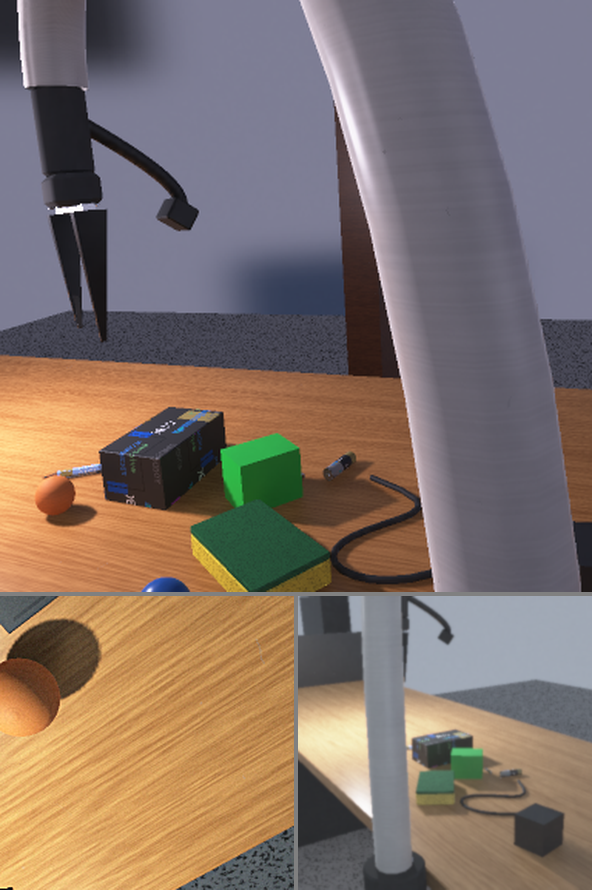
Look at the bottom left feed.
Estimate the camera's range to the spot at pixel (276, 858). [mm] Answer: 1494
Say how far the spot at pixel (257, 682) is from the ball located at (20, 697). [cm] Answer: 12.8
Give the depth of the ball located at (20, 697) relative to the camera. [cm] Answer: 28.2
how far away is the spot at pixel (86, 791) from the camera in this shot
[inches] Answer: 14.1
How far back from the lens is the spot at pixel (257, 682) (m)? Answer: 0.322
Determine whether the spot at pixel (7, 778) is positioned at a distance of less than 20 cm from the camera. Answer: Nope
